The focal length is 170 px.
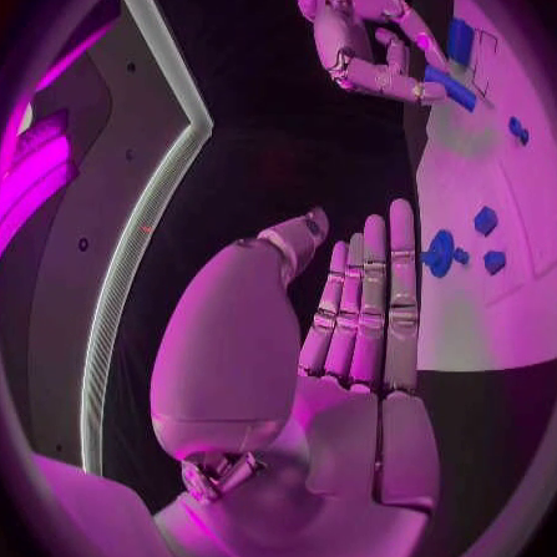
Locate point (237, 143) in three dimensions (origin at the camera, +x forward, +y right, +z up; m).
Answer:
(0.913, -0.261, 0.662)

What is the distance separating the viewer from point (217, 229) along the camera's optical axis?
739mm

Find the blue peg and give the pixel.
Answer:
(450, 87)

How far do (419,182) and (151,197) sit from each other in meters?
1.404

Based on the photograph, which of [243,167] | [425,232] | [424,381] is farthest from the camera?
[243,167]

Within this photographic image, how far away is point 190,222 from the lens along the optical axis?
2.741 ft

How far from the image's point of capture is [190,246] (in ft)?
2.551

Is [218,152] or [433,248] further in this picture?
[218,152]

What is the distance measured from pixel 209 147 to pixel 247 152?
1.444 feet

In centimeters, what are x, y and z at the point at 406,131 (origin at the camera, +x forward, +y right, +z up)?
(34.8, 38.4, 35.9)

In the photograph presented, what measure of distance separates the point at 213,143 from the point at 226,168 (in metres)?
0.382

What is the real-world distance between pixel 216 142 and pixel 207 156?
0.383ft

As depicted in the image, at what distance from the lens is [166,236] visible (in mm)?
886

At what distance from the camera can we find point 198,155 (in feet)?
3.546

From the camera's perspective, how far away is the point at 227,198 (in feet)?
2.550

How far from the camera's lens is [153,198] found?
3.126 feet

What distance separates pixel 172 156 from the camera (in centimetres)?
104.1
